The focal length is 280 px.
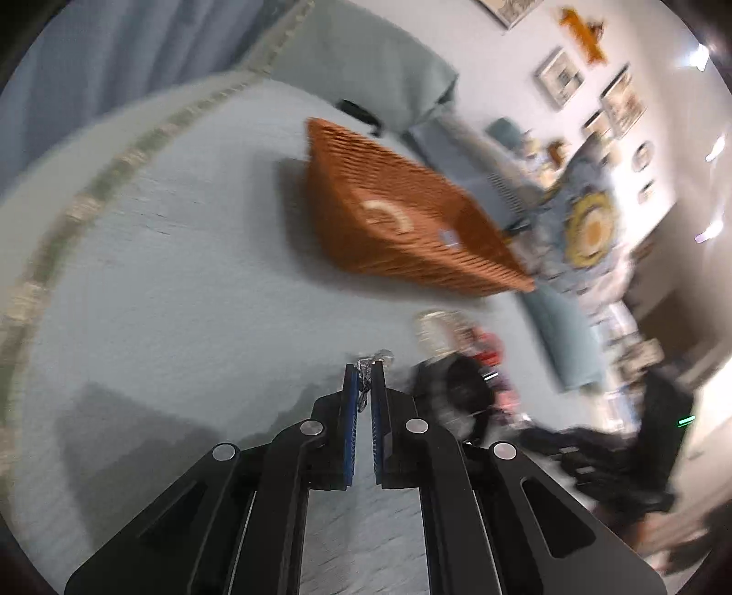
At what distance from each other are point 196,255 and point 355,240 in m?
0.10

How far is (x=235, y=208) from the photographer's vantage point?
0.635ft

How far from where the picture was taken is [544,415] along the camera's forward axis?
27.5cm

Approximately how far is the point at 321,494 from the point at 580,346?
523mm

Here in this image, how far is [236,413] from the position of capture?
0.369 feet

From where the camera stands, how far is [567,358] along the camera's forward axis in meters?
0.40

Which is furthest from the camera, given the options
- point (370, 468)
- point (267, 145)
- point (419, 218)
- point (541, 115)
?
point (541, 115)

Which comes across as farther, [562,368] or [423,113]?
[423,113]

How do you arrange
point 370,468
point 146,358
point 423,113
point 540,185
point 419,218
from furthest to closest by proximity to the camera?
point 423,113, point 540,185, point 419,218, point 370,468, point 146,358

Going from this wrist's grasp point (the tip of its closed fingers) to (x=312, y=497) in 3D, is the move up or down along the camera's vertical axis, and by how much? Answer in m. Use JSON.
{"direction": "down", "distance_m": 0.055}

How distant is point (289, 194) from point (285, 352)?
163mm

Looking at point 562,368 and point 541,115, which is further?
point 541,115

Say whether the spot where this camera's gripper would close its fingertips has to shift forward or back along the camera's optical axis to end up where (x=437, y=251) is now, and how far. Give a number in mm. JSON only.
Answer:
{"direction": "forward", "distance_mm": 54}

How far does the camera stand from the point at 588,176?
0.39m

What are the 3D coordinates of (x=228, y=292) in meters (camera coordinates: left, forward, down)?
(0.079, 0.149, -0.006)

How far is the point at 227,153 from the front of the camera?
237 millimetres

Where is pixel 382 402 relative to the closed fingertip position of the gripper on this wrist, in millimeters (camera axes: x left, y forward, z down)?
(-6, -39, -1)

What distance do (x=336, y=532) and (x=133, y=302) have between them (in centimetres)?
15.3

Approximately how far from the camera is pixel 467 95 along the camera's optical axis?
1051 millimetres

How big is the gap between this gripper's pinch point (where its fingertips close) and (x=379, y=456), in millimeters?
60

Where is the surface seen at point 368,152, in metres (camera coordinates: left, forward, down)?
(-0.004, 0.288, -0.171)

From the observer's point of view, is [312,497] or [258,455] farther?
[312,497]

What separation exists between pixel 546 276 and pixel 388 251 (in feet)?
1.57

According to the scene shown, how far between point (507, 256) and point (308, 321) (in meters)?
0.29

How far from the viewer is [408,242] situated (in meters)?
0.17

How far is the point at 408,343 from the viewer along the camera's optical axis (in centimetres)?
20.7

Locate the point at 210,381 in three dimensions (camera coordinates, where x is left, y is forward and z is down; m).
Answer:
(0.073, 0.114, 0.037)
